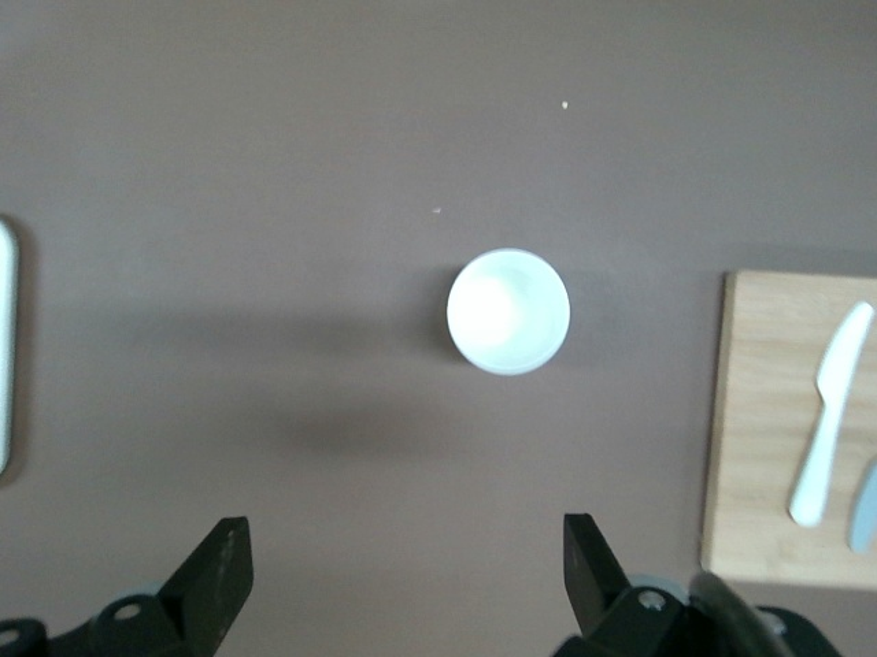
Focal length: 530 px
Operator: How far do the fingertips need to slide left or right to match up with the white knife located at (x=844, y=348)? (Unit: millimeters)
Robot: In the left-right direction, the white knife located at (x=844, y=348) is displaced from the claw by 316 mm right.
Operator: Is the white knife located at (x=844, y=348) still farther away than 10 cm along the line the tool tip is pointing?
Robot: yes
